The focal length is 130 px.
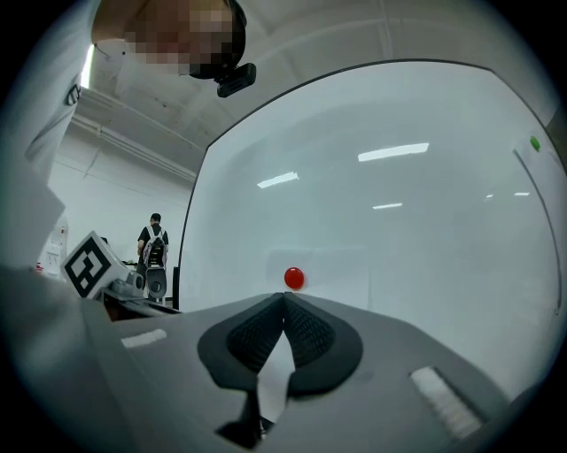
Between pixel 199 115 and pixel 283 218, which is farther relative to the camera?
pixel 199 115

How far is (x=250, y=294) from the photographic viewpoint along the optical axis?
21.7 cm

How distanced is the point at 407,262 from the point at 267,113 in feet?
1.551

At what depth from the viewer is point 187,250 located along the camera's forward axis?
401 mm

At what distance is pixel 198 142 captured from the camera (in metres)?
2.673

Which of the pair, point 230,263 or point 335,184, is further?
point 230,263

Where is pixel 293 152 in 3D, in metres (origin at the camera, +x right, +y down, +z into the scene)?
(0.018, -0.139, 0.238)

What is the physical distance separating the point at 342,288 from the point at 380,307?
50 mm

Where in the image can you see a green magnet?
(535, 143)

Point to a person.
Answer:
(156,232)

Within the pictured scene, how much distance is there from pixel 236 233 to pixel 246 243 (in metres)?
0.040

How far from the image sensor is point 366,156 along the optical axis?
0.540 feet

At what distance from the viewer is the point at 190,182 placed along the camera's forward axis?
279.0 cm

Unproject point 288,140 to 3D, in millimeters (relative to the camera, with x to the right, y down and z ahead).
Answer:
(9, -179, 255)

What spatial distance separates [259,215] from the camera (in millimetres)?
246

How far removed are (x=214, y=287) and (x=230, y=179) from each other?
0.913 feet

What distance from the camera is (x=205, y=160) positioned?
50.4cm

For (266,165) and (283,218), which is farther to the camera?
(266,165)

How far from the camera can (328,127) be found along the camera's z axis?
0.210 metres
